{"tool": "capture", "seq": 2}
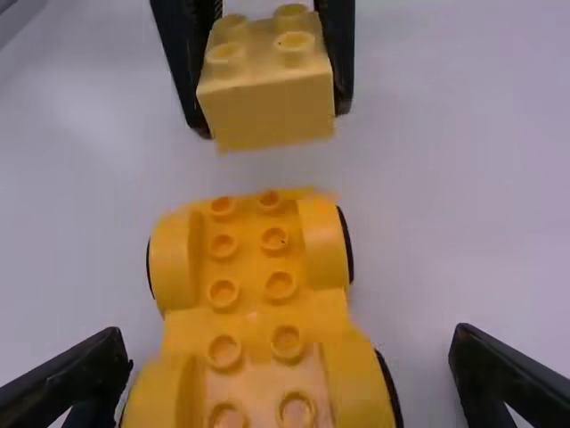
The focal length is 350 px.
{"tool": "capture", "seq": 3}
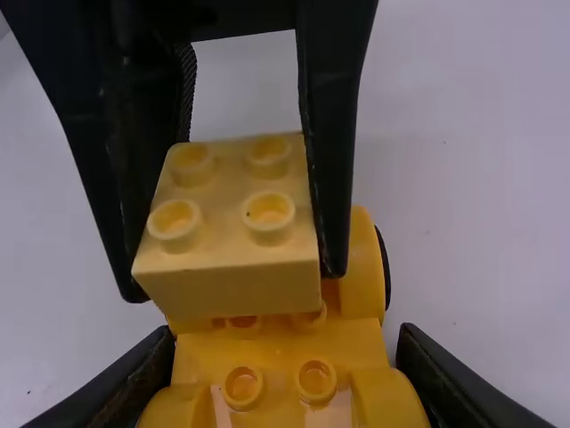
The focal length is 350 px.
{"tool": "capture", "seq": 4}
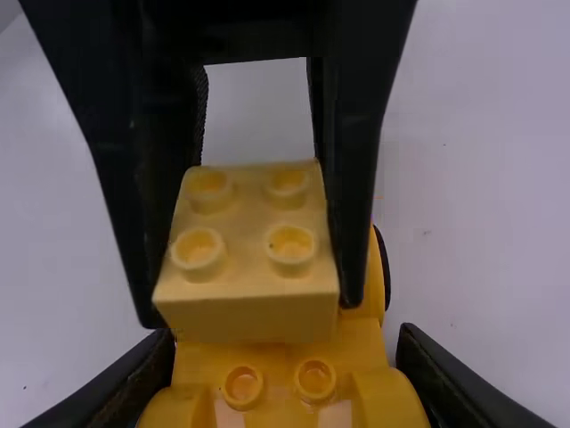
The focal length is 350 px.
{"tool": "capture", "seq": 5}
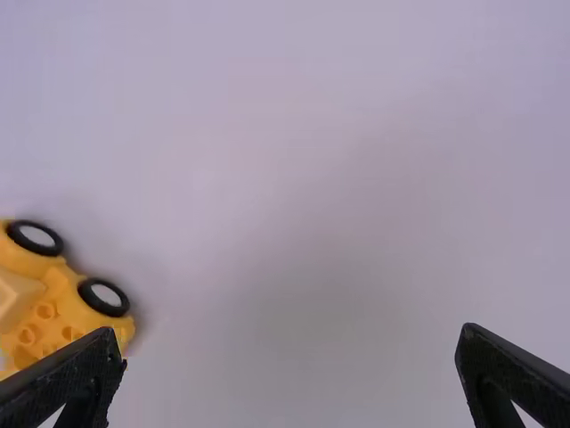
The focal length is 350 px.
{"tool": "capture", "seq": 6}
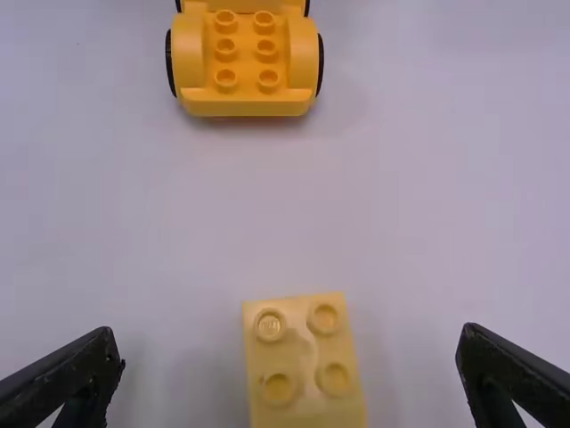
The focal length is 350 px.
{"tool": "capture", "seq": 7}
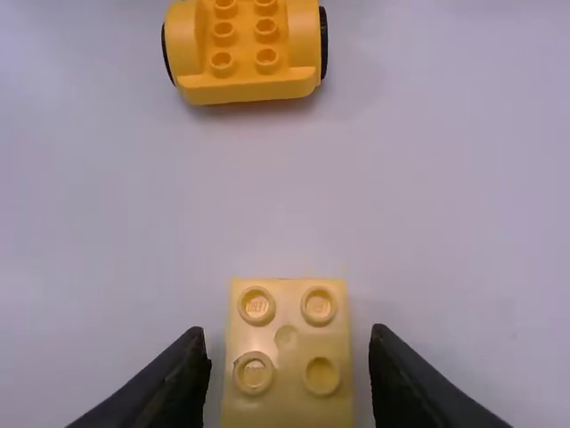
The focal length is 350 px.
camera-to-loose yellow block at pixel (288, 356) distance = 84 mm
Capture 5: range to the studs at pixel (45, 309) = 173 mm
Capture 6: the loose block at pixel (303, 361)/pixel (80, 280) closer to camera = the loose block at pixel (303, 361)
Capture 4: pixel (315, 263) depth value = 67 mm
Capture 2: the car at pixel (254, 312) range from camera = 97 mm
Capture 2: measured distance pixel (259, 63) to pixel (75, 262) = 111 mm
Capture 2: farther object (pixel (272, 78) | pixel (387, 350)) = pixel (387, 350)
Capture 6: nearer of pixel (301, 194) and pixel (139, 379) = pixel (139, 379)
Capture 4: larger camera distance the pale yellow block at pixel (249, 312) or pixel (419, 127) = pixel (419, 127)
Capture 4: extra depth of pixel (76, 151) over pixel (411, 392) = 106 mm
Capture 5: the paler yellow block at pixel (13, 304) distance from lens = 157 mm
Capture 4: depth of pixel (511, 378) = 96 mm
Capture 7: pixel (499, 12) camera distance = 161 mm
